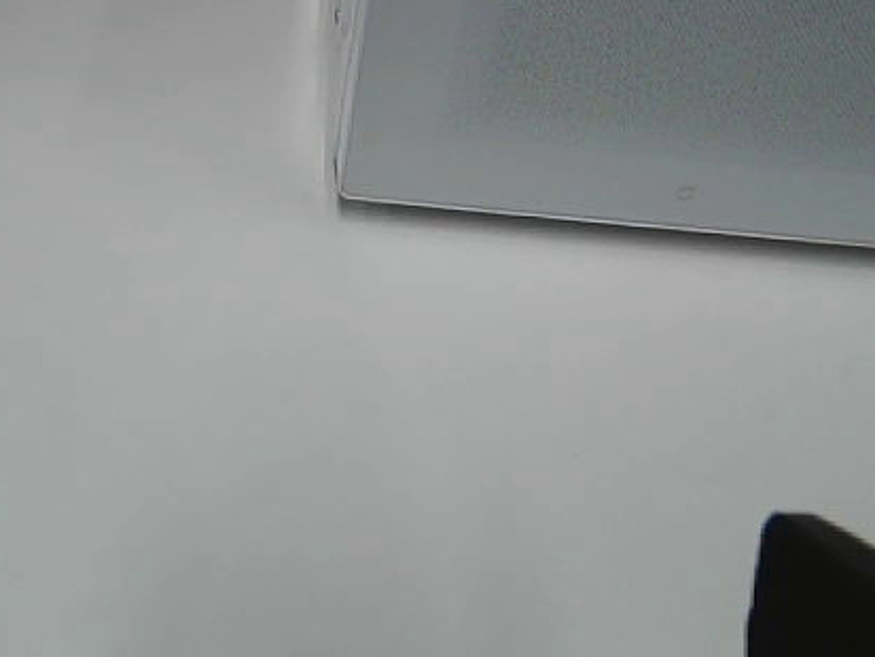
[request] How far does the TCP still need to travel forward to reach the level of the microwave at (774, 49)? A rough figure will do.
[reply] 0.34m.
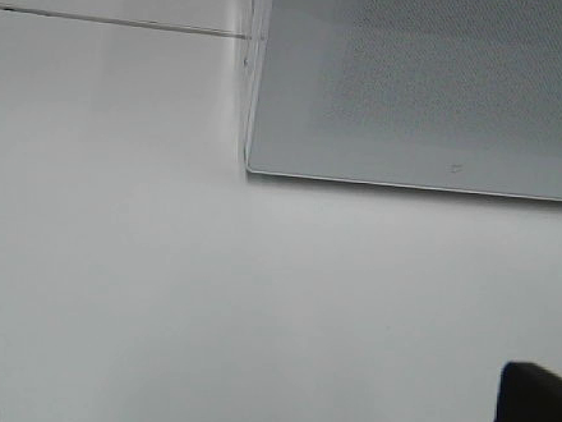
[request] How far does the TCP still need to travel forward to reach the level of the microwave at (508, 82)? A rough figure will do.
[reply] 0.34m.
